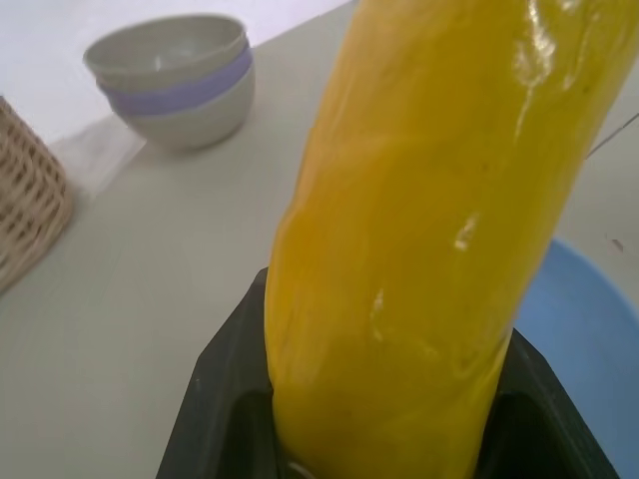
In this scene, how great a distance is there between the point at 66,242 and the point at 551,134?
0.35 metres

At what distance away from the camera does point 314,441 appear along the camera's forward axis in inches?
2.31

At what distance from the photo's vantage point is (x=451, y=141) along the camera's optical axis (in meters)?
0.07

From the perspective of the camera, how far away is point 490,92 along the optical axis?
66mm

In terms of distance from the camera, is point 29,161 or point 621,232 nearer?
point 621,232

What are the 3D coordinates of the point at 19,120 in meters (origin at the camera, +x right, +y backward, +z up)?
(-0.247, -0.318, 0.099)

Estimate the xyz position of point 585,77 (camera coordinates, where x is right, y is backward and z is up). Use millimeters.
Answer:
(46, -67, 29)

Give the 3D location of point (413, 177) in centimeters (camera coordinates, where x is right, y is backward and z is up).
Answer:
(1.6, -6.9, 1.1)

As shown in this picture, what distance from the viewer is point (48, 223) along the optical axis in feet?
1.02

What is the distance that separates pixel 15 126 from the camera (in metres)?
0.31

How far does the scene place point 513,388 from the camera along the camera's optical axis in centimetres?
6.2

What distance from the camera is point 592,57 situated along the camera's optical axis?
6.6 cm

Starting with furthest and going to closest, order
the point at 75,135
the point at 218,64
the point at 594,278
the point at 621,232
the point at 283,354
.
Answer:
the point at 75,135 > the point at 218,64 > the point at 621,232 > the point at 594,278 > the point at 283,354

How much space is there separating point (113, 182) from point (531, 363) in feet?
1.22

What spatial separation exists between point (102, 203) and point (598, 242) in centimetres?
37.0

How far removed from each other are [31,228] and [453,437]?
346mm

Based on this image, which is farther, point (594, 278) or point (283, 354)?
point (594, 278)

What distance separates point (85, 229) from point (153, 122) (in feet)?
0.34

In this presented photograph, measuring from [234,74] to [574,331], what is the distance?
294mm

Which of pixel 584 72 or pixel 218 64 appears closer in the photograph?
pixel 584 72

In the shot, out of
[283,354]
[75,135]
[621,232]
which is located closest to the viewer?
[283,354]

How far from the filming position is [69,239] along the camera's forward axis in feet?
1.03

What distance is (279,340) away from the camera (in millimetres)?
63
